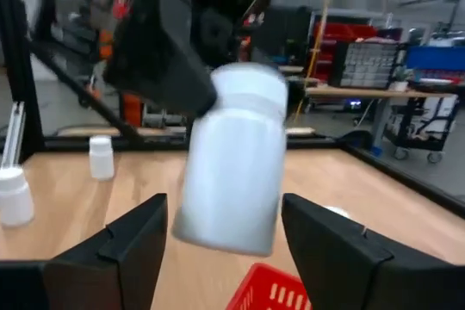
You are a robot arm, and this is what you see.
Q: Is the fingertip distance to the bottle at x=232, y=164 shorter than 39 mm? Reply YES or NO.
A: YES
